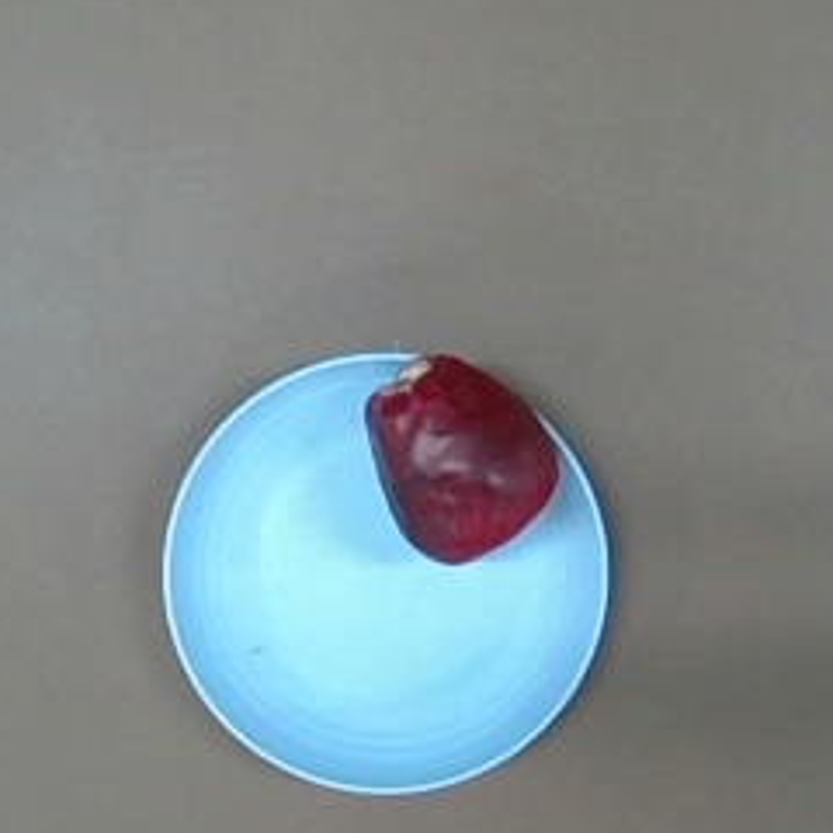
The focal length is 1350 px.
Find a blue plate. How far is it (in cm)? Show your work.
Location: (369, 668)
Opposite edges: (184, 478), (578, 684)
Apparent size = √((578 - 184)² + (684 - 478)²) = 445 px
True size ≈ 20.1 cm
Distance from the camera = focal length · true size / apparent size = 1350 · 20.1 / 445 = 61.0 cm
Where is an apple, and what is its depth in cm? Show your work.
Location: (463, 446)
Opposite edges: (383, 388), (523, 528)
Apparent size = √((523 - 383)² + (528 - 388)²) = 198 px
True size ≈ 8.1 cm
Distance from the camera = focal length · true size / apparent size = 1350 · 8.1 / 198 = 55.2 cm
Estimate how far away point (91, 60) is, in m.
0.606
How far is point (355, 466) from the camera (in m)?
0.616
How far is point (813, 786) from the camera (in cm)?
63.8
